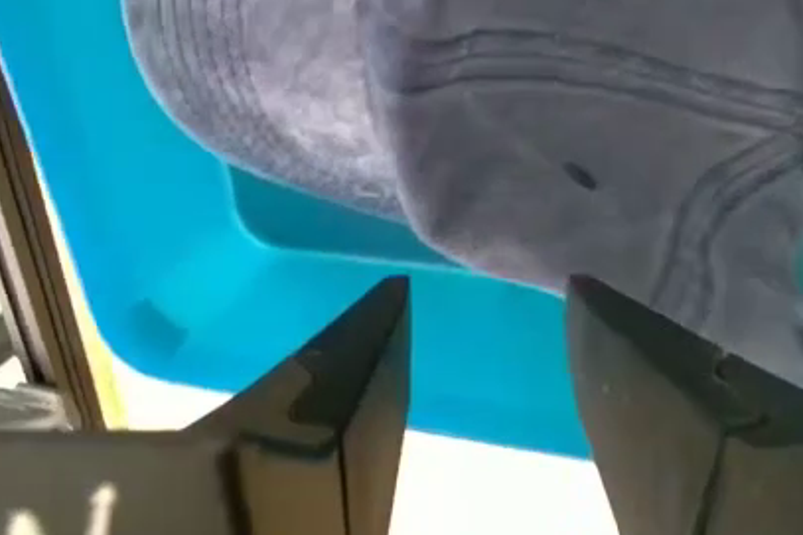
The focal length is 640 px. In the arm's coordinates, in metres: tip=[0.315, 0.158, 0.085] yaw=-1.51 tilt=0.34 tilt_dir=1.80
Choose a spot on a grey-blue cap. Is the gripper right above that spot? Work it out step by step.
Grey-blue cap: at (586, 56)
Going straight down, the gripper lands at: (547, 196)
Error right in the image ≈ 0.005 m
Error up in the image ≈ 0.032 m
Image right, in the arm's axes = (cos(yaw), sin(yaw)) = (cos(-1.51), sin(-1.51)) = (0.061, -0.998)
Image up, in the arm's axes = (-sin(yaw), cos(yaw)) = (0.998, 0.061)
Move = error right * image right + error up * image up = 0.005 * (0.061, -0.998) + 0.032 * (0.998, 0.061) = (0.032, -0.003) m
Target = tip + move = (0.315, 0.158) + (0.032, -0.003) = (0.347, 0.155) m
Distance to move = sqrt(0.032^2 + (-0.003)^2) = 0.032 m
Lined up (within 0.02 m)? 0.032 >= 0.02, so no
